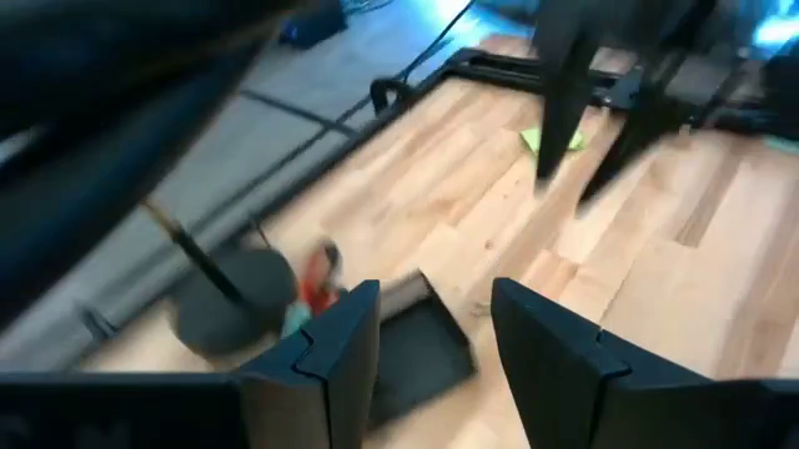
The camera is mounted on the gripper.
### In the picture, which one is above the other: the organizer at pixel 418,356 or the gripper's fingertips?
the gripper's fingertips

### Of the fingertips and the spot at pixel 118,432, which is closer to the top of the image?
the fingertips

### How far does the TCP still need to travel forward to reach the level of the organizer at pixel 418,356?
around 245mm

